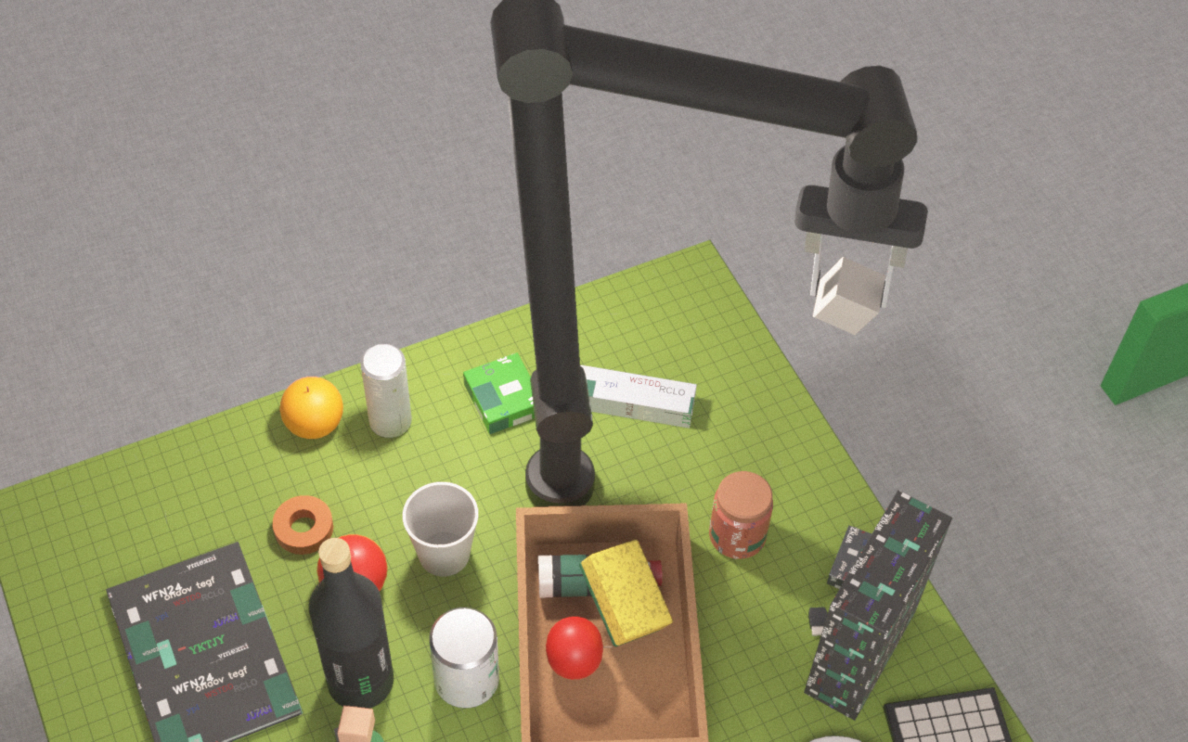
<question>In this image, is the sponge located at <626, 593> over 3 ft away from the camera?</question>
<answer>yes</answer>
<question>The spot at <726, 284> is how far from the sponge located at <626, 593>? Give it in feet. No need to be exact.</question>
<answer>2 ft</answer>
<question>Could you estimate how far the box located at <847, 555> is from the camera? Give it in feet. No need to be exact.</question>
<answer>7 ft</answer>
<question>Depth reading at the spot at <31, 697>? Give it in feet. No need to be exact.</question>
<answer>9 ft</answer>
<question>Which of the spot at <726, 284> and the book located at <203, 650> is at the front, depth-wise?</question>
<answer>the book located at <203, 650></answer>
